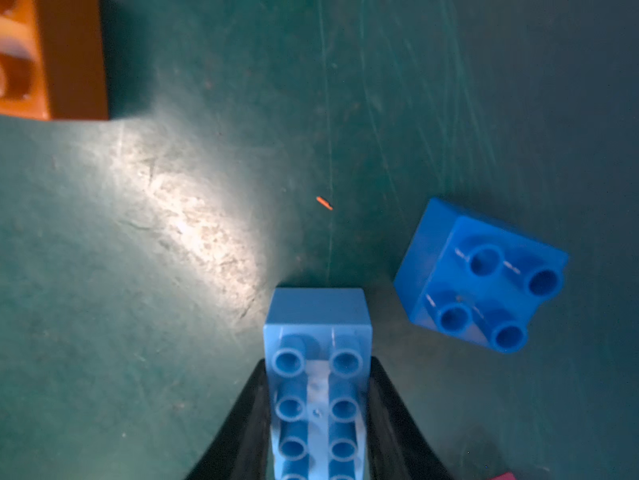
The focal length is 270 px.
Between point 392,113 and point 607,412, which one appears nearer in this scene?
point 392,113

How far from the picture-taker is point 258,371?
8.0cm

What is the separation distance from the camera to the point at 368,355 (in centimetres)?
8.0

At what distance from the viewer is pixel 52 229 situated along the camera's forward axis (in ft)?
0.29

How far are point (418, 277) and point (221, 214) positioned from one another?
6.4 centimetres

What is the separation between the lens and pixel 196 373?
0.354 ft

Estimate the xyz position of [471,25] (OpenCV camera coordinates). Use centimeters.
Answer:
(4.1, -5.4, 7.2)

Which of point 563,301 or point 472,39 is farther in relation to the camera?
point 563,301

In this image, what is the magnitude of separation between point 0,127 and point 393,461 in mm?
140

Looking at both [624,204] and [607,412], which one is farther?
[607,412]

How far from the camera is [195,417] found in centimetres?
11.5

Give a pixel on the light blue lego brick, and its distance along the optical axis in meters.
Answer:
[317,316], 0.080 meters

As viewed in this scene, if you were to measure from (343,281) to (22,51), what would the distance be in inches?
3.94

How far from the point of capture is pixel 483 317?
0.07m

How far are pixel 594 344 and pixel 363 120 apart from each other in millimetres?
116

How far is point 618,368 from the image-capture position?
10.8 cm

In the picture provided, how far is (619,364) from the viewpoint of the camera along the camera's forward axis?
0.11 m

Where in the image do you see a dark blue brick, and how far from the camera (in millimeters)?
(481, 277), 71 millimeters

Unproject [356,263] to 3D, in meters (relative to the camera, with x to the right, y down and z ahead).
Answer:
(0.013, 0.007, 0.094)
